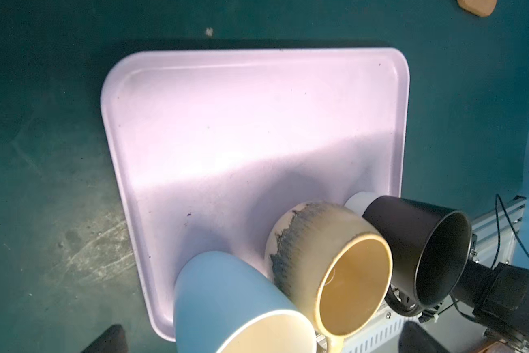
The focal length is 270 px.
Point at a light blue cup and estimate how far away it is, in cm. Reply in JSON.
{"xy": [241, 309], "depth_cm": 16.1}
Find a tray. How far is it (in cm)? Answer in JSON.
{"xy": [241, 134], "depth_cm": 23.3}
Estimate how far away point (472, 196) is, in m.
0.470
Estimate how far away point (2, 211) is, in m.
0.169
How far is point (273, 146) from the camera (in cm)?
25.1
